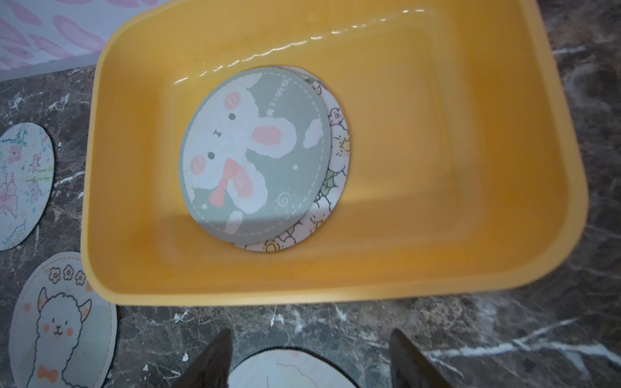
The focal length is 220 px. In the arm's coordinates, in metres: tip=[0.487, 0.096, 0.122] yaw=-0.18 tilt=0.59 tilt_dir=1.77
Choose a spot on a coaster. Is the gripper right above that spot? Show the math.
Coaster: pixel (255, 152)
Going straight down, the gripper lands at: (331, 289)
Offset right in the image ~ -0.086 m
Offset up in the image ~ 0.099 m
Image right, in the arm's axes = (cos(yaw), sin(yaw)) = (cos(-0.18), sin(-0.18)) = (0.984, -0.179)
Image up, in the arm's axes = (-sin(yaw), cos(yaw)) = (0.179, 0.984)
Move = offset right * image right + offset up * image up = -0.086 * (0.984, -0.179) + 0.099 * (0.179, 0.984) = (-0.067, 0.113) m
Goal = tip + move = (0.487, 0.096) + (-0.067, 0.113) = (0.420, 0.209) m
Length of the move = sqrt((-0.067)**2 + 0.113**2) = 0.131 m
Lined up (within 0.02 m)? 0.131 >= 0.02, so no
